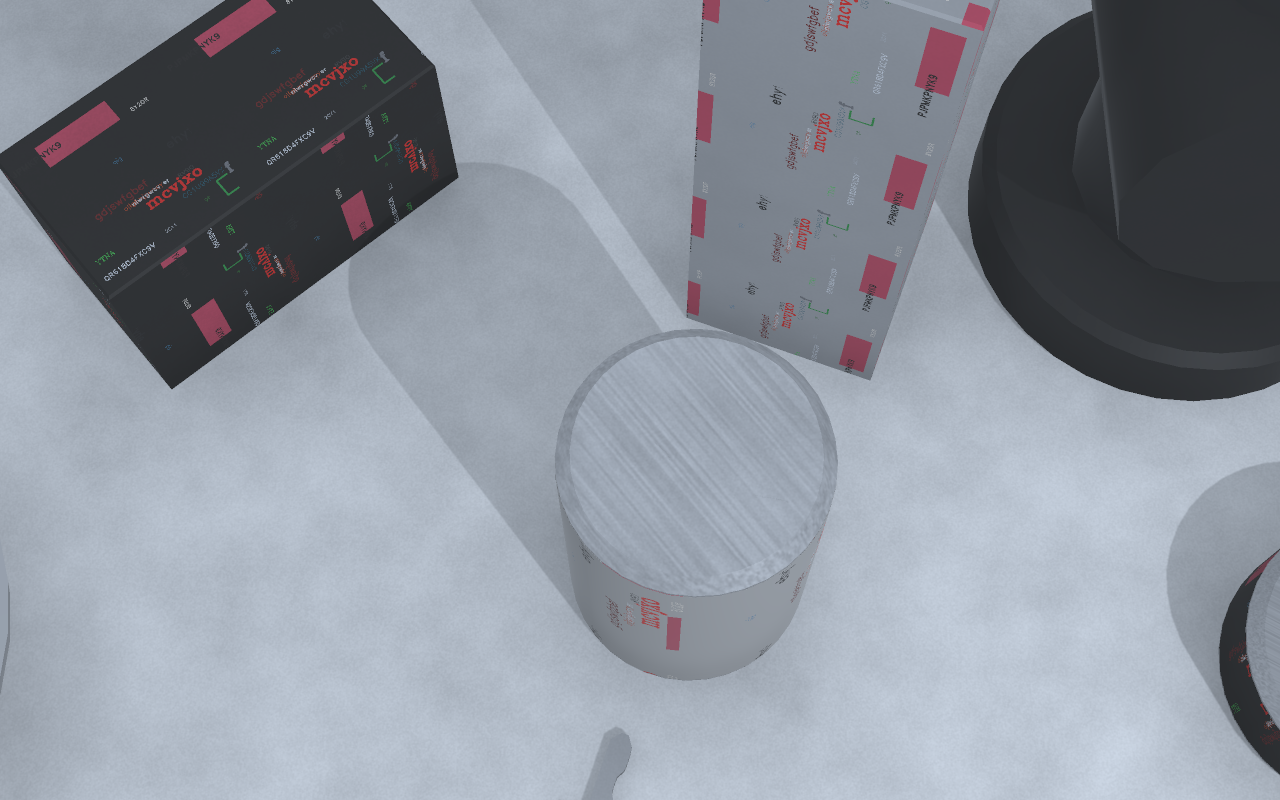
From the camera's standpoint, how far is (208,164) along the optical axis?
521 mm

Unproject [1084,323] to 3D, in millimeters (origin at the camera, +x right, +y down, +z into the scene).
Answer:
(140, -24, 545)

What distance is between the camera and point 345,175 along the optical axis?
546mm

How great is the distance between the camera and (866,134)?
0.436 meters

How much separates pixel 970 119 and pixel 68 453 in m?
0.328

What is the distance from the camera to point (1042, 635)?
1.779 ft

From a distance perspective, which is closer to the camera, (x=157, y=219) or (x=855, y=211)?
(x=855, y=211)

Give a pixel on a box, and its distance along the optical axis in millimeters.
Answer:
(236,168), 521 millimeters

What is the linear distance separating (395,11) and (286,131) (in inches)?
4.67

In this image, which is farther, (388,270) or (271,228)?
(388,270)

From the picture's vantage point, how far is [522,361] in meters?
0.577

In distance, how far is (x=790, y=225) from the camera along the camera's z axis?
1.623 ft

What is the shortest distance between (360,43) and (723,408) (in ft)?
0.583

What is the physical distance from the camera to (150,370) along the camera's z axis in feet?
1.890

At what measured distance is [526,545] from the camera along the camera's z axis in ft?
1.816

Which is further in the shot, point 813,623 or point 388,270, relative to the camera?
point 388,270

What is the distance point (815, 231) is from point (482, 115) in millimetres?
167

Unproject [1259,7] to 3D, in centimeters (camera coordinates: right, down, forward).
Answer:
(15.3, -9.7, 42.8)
